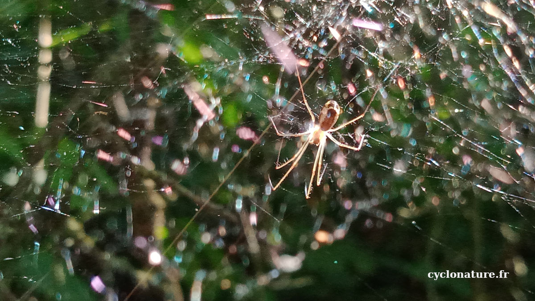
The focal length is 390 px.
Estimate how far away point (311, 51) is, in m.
0.045
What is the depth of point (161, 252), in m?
0.044
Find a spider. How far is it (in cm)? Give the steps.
Pixel: (318, 137)
Edges: (275, 189), (377, 88)
Size in the image = √((377 - 275)² + (189 - 88)²) = 144 px
Physical size ≈ 1.7 cm
Distance = focal length · physical size / size in the image = 390 · 1.7 / 144 = 4.6 cm
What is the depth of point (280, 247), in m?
0.045
